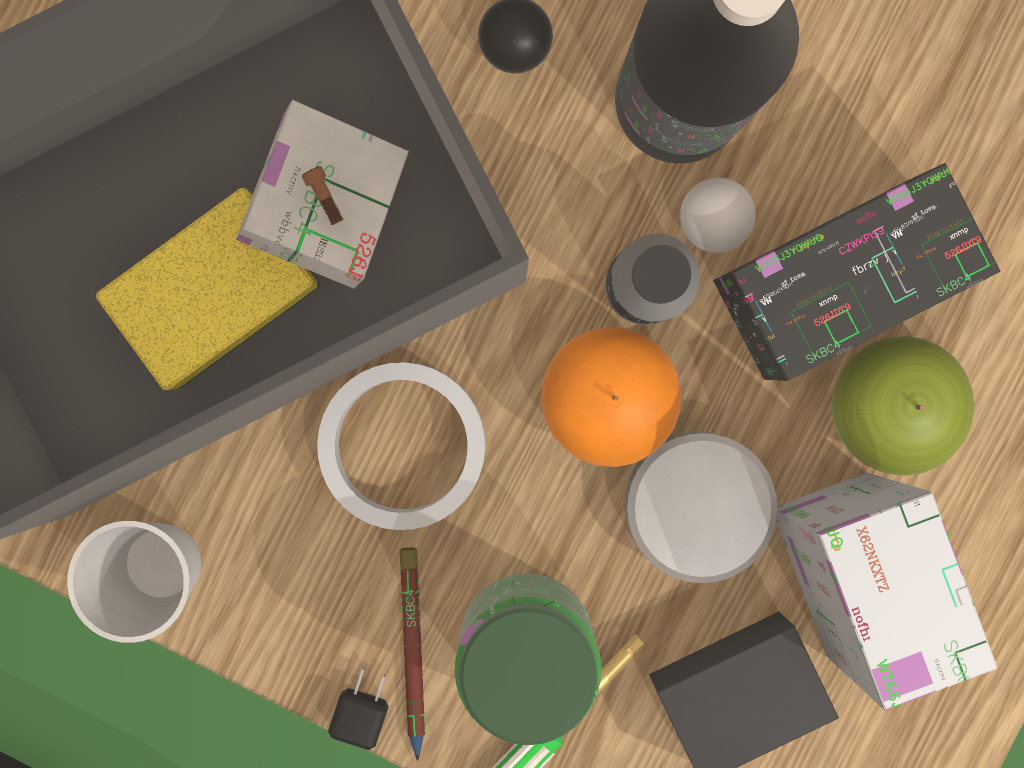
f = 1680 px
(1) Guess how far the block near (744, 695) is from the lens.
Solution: around 36.7 in
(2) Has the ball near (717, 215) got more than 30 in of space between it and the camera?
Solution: yes
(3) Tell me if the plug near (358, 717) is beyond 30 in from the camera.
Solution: yes
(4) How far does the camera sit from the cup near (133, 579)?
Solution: around 38.7 in
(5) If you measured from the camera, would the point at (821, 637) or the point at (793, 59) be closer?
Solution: the point at (793, 59)
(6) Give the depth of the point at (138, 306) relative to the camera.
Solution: around 37.3 in
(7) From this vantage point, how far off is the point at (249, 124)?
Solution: around 38.6 in
